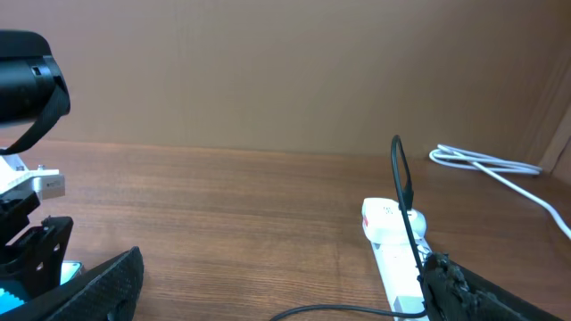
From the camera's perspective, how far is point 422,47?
0.55 metres

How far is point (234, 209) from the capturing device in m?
0.45

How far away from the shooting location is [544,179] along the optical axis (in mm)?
580

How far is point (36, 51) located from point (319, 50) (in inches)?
17.59

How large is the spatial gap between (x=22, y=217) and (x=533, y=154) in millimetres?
877

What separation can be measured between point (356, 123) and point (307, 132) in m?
0.11

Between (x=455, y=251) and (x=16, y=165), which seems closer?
(x=16, y=165)

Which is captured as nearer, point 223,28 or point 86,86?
point 223,28

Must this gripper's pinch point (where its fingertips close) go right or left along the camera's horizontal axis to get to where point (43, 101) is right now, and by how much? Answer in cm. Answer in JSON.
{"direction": "left", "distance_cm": 18.7}

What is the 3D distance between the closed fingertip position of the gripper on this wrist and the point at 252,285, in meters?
0.25

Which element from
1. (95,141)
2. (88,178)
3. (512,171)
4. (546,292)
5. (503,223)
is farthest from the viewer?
(95,141)

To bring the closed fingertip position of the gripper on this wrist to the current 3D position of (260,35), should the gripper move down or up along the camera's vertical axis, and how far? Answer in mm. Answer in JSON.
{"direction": "up", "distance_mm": 272}

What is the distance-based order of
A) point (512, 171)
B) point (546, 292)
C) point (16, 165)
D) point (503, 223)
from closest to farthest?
1. point (16, 165)
2. point (546, 292)
3. point (503, 223)
4. point (512, 171)

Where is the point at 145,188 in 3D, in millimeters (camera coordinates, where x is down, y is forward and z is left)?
(49, 485, 230)

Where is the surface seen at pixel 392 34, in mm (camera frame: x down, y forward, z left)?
(-237, 544, -207)

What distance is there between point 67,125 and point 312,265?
629mm

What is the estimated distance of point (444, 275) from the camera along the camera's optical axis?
0.269ft

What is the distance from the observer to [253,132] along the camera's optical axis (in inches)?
25.06

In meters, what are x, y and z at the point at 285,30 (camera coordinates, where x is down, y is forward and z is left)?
(-0.244, 0.546, -0.006)

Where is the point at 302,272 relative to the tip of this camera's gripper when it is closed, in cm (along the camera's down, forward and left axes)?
(9.6, 24.0, -2.3)

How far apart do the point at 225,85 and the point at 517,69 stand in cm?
58.2

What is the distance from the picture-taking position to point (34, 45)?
0.726 feet

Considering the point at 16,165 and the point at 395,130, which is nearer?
the point at 16,165

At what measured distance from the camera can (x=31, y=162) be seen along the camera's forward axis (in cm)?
55.1

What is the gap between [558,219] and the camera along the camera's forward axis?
0.44 meters

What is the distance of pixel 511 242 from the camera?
0.40 meters

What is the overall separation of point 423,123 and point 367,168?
0.17 m
